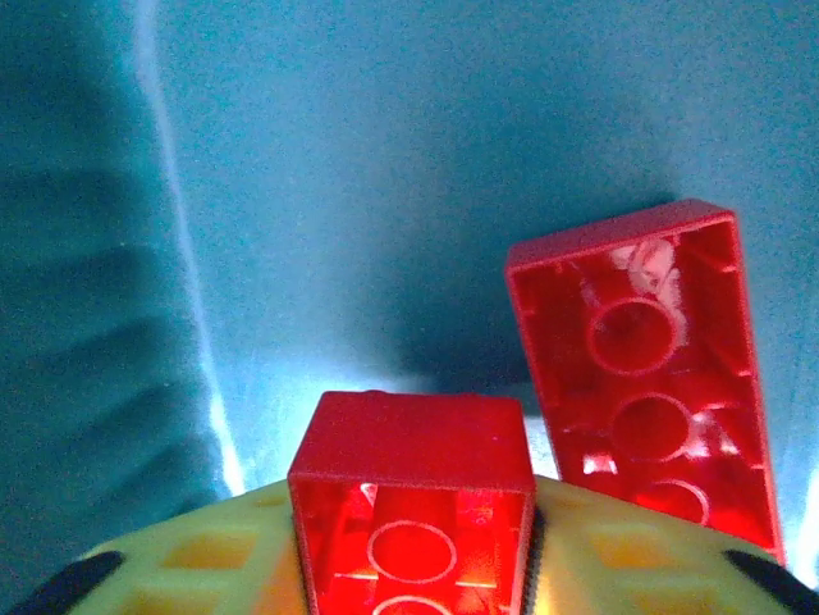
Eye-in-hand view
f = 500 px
Question: Does the longer red lego at [646, 378] lie more than 1 inch away from the gripper's fingertips in a direct line?
A) No
B) Yes
Answer: B)

Question: To end up at the longer red lego at [646, 378], should the small red lego at [410, 442] be nudged left or right?
A) left
B) right
Answer: B)

